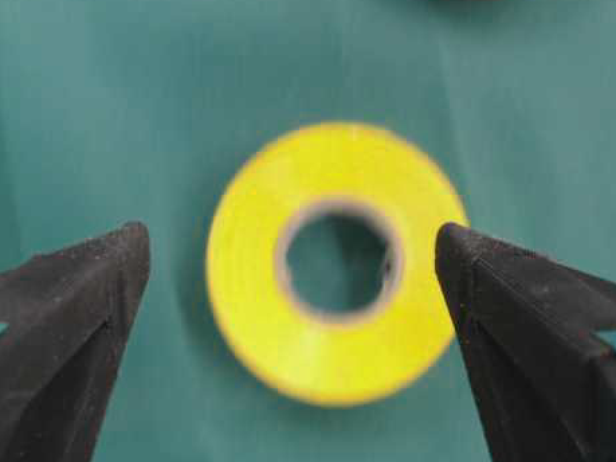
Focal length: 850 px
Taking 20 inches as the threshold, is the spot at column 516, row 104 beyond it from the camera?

No.

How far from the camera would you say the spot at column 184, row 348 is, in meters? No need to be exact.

0.26

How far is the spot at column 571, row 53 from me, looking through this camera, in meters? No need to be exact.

0.26

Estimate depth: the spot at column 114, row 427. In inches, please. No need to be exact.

10

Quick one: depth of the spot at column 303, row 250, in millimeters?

258

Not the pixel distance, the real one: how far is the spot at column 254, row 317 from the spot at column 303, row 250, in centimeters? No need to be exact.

3

